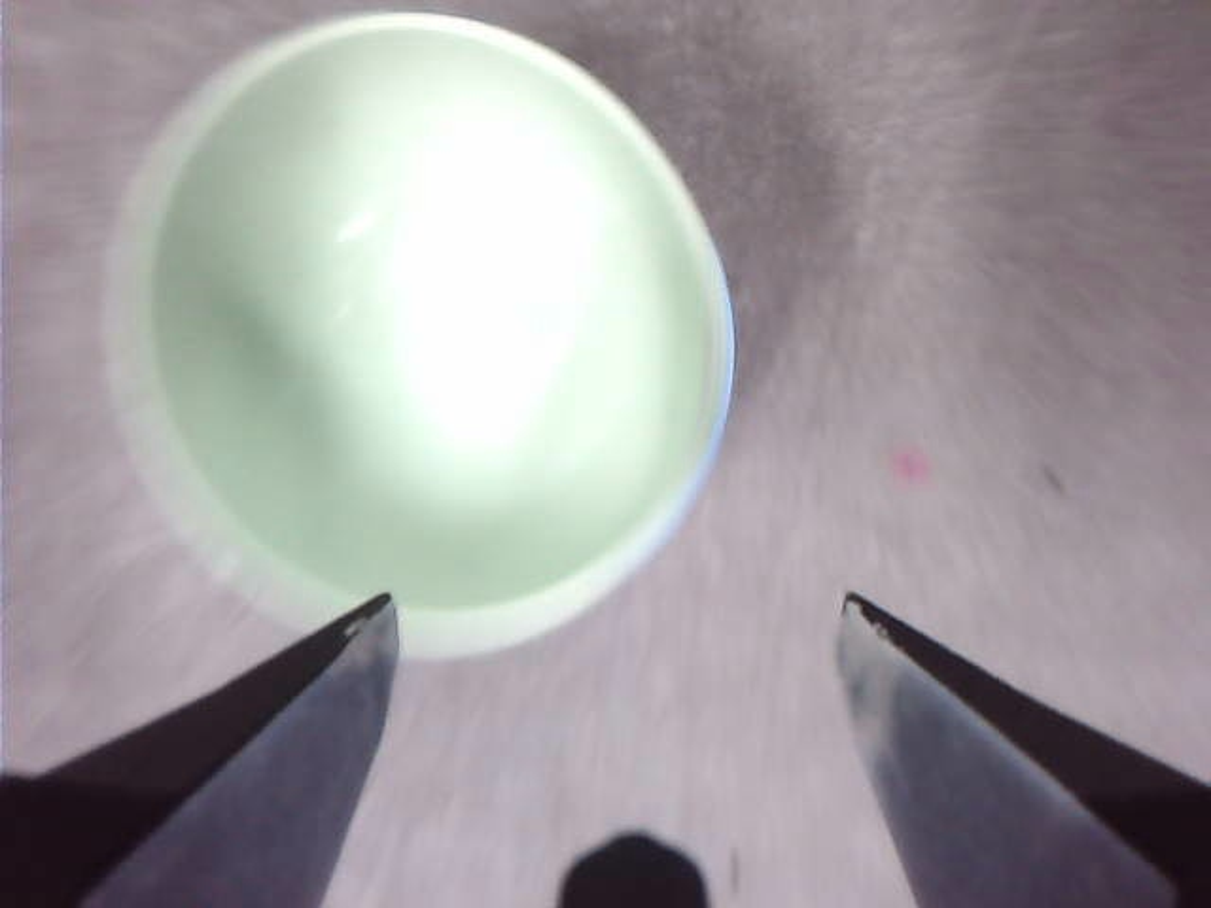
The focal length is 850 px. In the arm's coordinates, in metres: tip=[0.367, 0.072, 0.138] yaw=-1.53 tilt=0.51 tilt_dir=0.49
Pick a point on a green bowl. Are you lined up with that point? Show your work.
Green bowl: pixel (422, 326)
Going straight down, the gripper lands at: (715, 573)
Gap right in the picture ≈ -0.086 m
Gap up in the picture ≈ 0.073 m
Picture right, in the arm's axes = (cos(yaw), sin(yaw)) = (cos(-1.53), sin(-1.53)) = (0.041, -0.999)
Picture up, in the arm's axes = (-sin(yaw), cos(yaw)) = (0.999, 0.041)
Move = gap right * picture right + gap up * picture up = -0.086 * (0.041, -0.999) + 0.073 * (0.999, 0.041) = (0.069, 0.089) m
New position = tip + move = (0.367, 0.072) + (0.069, 0.089) = (0.436, 0.161) m
Length of the move = sqrt(0.069^2 + 0.089^2) = 0.113 m
Lined up (within 0.02 m)? 0.113 >= 0.02, so no
